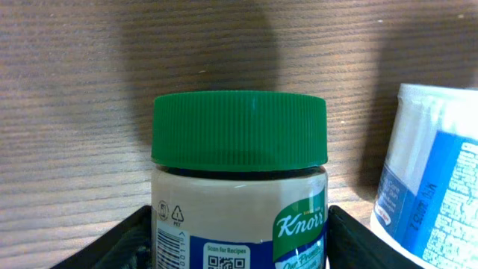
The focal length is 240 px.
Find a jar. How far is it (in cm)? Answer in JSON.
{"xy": [240, 154], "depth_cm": 6.6}
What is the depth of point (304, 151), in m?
0.072
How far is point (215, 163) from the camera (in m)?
0.066
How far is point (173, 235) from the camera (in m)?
0.069
